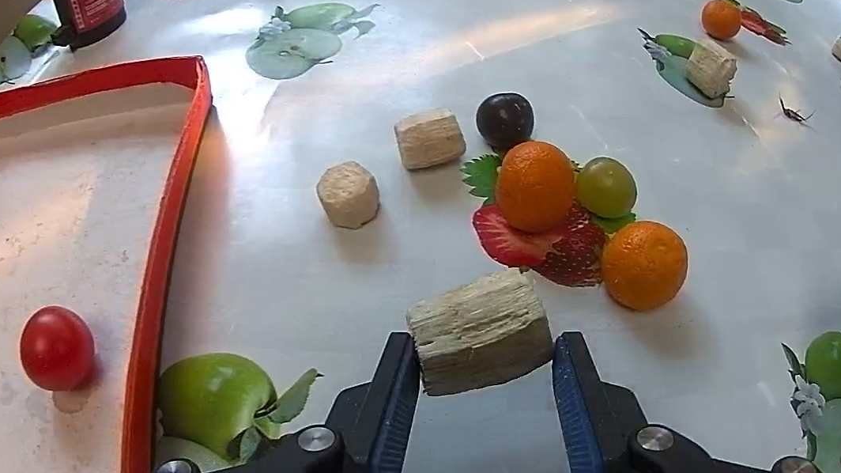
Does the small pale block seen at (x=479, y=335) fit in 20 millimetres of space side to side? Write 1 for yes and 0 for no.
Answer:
0
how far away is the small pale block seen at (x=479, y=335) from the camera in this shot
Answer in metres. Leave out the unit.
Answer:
0.115
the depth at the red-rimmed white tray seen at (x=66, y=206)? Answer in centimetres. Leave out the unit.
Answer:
17.7
